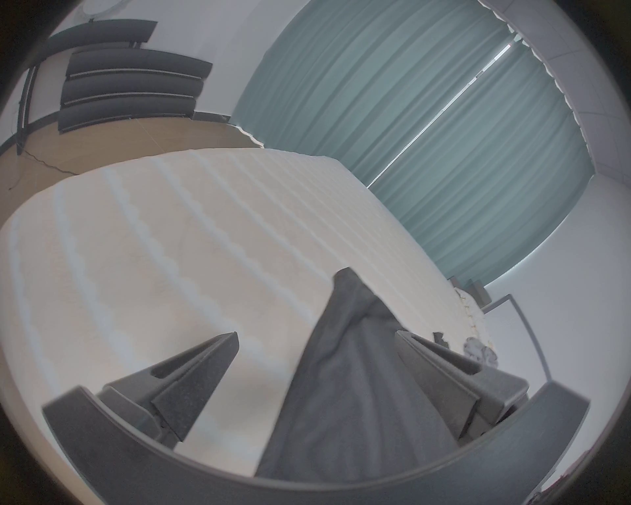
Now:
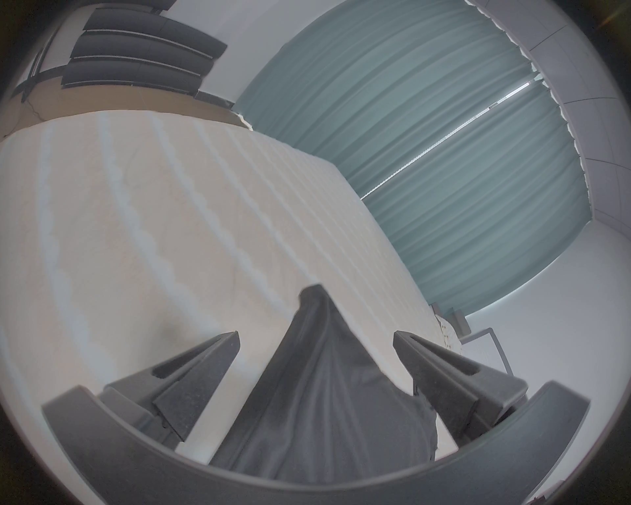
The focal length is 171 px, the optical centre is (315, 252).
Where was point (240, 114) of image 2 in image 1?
[238, 126]
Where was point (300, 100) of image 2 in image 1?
[293, 102]
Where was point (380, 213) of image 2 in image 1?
[387, 198]
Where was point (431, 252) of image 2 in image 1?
[442, 227]
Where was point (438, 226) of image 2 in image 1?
[445, 202]
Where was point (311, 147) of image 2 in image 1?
[312, 146]
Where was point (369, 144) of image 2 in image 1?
[366, 134]
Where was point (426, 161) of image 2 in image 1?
[423, 141]
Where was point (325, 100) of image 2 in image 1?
[317, 99]
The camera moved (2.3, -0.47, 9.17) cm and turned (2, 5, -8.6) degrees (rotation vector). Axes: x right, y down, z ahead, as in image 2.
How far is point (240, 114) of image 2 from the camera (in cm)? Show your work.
Match in image 1: (238, 126)
Lens distortion: too large to triangulate
Estimated depth: about 147.9 cm
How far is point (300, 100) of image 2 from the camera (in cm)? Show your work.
Match in image 1: (293, 102)
Lens distortion: too large to triangulate
Estimated depth: about 120.7 cm
